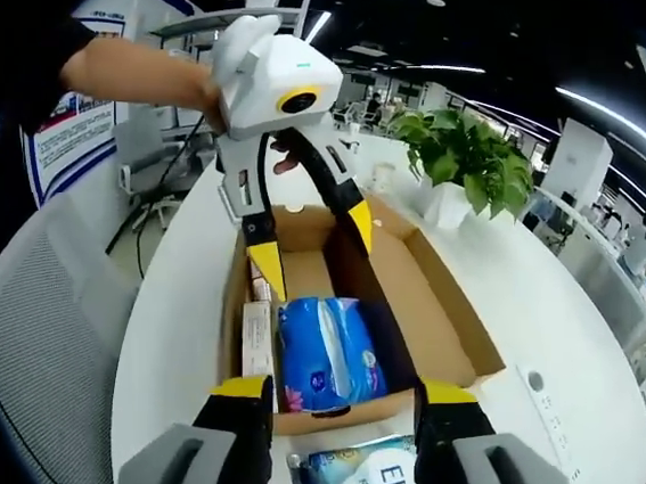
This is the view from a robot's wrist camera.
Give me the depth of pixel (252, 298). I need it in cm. 31.2cm
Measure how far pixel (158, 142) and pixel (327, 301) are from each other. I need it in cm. 217.5cm
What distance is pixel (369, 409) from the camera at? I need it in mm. 147mm
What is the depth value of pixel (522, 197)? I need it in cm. 38.6cm
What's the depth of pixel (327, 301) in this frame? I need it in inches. 10.2in
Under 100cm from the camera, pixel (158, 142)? Nope
